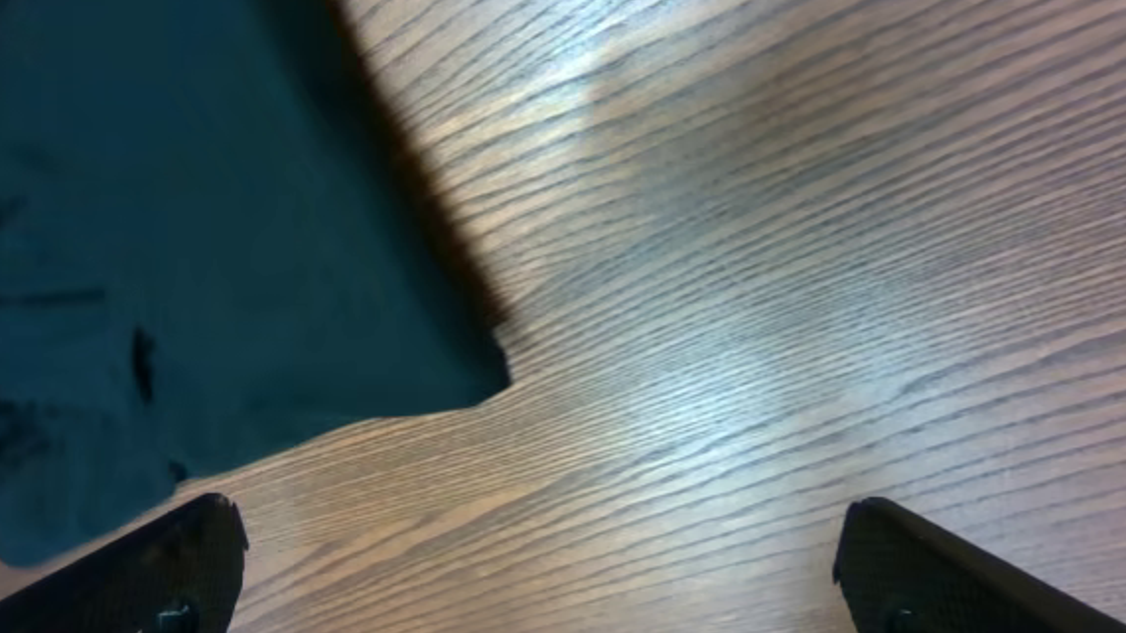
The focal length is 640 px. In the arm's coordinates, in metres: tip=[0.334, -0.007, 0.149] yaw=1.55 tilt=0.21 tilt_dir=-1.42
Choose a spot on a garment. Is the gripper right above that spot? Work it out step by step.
Garment: at (184, 279)
Spot straight below the gripper: (631, 200)
Error right in the image: about -0.205 m
Error up in the image: about -0.052 m
Image right, in the arm's axes = (cos(yaw), sin(yaw)) = (cos(1.55), sin(1.55)) = (0.021, 1.000)
Image up, in the arm's axes = (-sin(yaw), cos(yaw)) = (-1.000, 0.021)
Move = error right * image right + error up * image up = -0.205 * (0.021, 1.000) + (-0.052) * (-1.000, 0.021) = (0.048, -0.206) m
Goal = tip + move = (0.334, -0.007) + (0.048, -0.206) = (0.382, -0.213) m
Distance to move = sqrt(0.048^2 + (-0.206)^2) = 0.212 m
Lined up (within 0.02 m)? 0.212 >= 0.02, so no
